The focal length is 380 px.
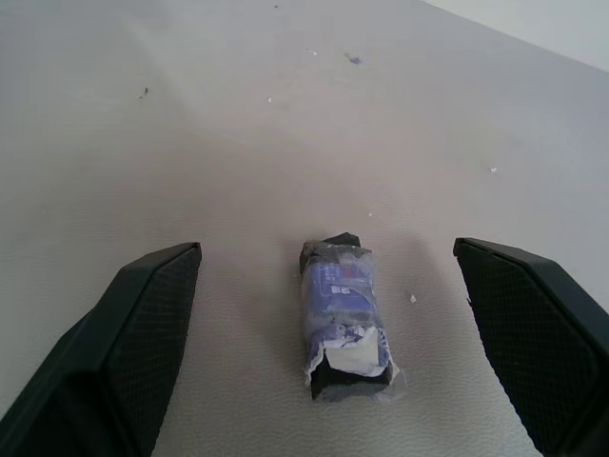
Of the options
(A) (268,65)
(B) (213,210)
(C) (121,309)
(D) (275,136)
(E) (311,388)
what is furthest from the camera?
(A) (268,65)

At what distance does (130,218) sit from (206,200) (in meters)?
0.023

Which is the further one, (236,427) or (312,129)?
(312,129)

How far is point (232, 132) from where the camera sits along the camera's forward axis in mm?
142

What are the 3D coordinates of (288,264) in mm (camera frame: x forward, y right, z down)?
(111, -3, 10)

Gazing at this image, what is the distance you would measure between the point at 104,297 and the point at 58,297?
0.037m

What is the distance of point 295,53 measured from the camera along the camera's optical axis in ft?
0.607

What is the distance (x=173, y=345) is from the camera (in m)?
0.081

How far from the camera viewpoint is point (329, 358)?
79 millimetres

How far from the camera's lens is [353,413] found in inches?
3.49

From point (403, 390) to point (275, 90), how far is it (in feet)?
0.421

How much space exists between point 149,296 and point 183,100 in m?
0.106

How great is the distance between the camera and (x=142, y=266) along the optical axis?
0.075m

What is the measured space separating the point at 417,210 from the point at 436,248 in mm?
16

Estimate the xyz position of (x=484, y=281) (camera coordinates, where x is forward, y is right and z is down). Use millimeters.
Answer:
(88, 44, 12)

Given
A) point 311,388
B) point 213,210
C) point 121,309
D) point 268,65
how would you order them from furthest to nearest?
point 268,65 > point 213,210 > point 311,388 > point 121,309

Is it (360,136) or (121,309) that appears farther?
(360,136)

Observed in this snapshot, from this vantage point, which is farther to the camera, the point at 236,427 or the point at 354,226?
the point at 354,226

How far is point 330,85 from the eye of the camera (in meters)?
0.173

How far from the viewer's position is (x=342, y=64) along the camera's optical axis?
18.6 cm

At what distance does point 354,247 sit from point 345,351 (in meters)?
0.029

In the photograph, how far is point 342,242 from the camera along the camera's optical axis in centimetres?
10.2

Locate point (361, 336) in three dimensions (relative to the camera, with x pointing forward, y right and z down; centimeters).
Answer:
(8.3, 1.4, 2.4)
